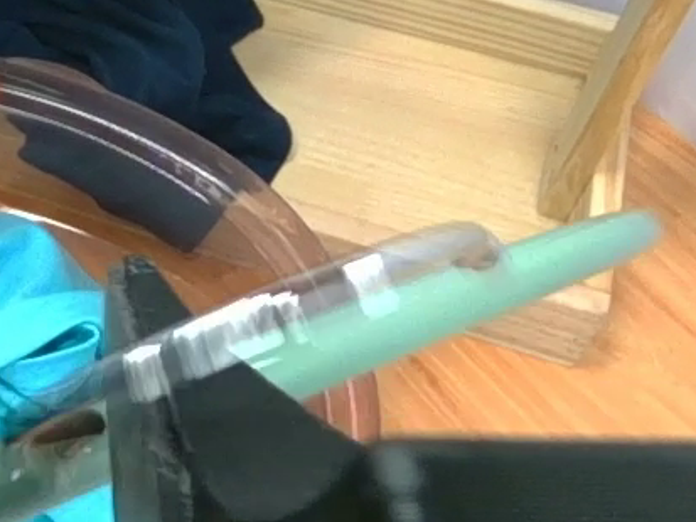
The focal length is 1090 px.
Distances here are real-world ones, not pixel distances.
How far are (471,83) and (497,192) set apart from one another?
9.2 centimetres

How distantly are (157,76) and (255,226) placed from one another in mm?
119

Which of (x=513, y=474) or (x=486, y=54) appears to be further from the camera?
(x=486, y=54)

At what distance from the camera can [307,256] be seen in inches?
20.39

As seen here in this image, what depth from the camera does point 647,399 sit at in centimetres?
65.3

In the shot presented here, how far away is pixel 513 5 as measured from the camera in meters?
0.748

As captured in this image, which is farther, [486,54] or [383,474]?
[486,54]

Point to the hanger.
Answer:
[452,287]

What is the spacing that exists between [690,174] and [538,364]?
18.7 cm

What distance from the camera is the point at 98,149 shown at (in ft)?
1.851

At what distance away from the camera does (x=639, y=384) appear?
2.152ft

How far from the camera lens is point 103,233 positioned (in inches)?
24.71

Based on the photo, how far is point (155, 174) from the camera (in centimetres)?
56.8

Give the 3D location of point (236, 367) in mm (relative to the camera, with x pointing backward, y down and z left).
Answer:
(-102, 10, 10)

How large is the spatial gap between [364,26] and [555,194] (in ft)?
0.589

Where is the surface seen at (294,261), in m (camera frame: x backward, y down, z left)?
(-0.521, 0.000, 0.027)

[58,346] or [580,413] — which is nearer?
[58,346]

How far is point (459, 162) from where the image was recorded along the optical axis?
0.719 metres
